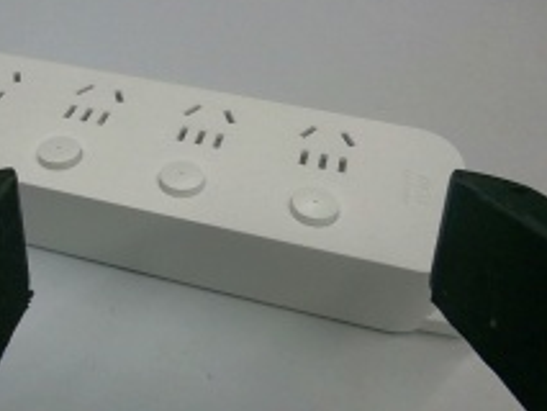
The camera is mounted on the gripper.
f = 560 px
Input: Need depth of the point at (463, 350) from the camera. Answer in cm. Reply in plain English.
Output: From the viewpoint of this photo, the point at (463, 350) is 18.1 cm away.
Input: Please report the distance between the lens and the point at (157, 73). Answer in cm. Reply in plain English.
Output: From the viewpoint of this photo, the point at (157, 73) is 27.4 cm away.
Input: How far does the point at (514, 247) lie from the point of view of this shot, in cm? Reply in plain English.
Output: The point at (514, 247) is at a depth of 9.2 cm.
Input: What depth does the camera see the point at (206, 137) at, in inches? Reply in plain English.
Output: Measured from the camera, the point at (206, 137) is 7.6 in away.
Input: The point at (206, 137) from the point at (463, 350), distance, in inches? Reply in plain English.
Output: Measured point to point, the point at (206, 137) and the point at (463, 350) are 4.2 in apart.
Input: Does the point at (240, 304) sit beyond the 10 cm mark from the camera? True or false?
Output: true
